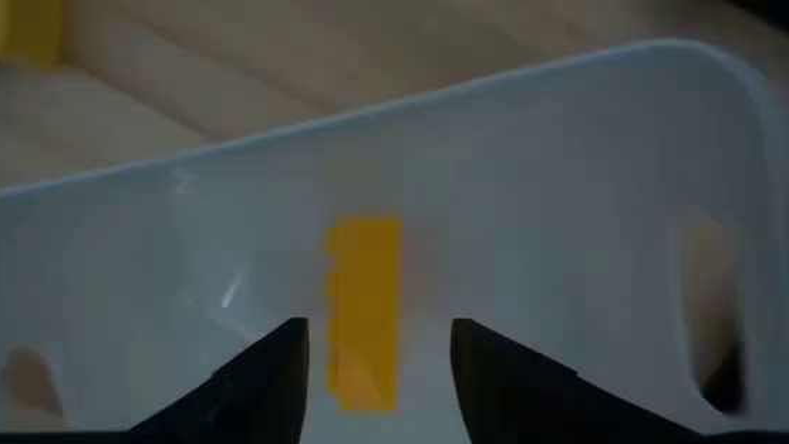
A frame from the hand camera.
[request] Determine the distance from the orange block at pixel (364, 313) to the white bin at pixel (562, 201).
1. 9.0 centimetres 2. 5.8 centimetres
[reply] 1
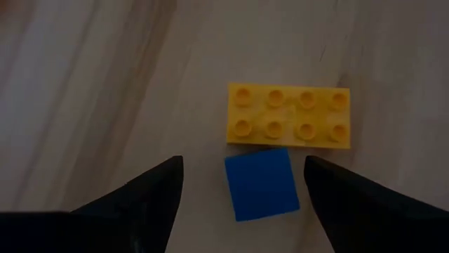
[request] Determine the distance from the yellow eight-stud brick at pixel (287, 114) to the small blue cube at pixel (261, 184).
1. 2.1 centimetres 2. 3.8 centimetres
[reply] 2
